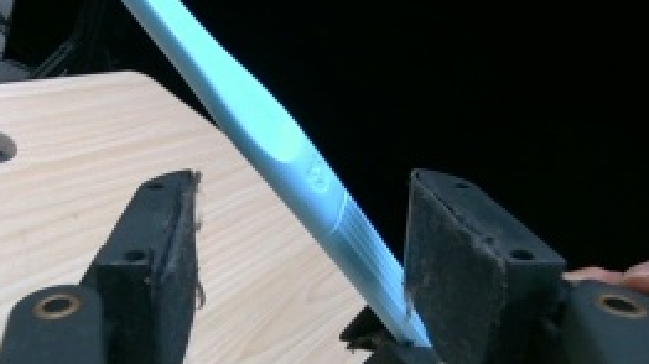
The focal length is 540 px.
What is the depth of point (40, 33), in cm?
148.6
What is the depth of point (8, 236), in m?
0.36
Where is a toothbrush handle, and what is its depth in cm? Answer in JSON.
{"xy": [281, 142], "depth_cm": 9.3}
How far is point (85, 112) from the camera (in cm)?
53.0
